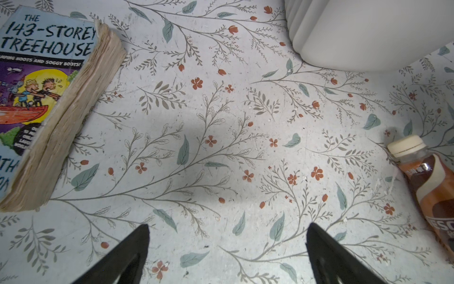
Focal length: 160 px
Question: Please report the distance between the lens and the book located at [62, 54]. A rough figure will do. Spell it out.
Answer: Eighteen centimetres

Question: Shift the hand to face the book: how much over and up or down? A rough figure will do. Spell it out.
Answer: Left eighteen centimetres / up nine centimetres

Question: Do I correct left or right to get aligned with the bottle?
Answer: Right

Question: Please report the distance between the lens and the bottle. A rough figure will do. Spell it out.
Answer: Twenty-one centimetres

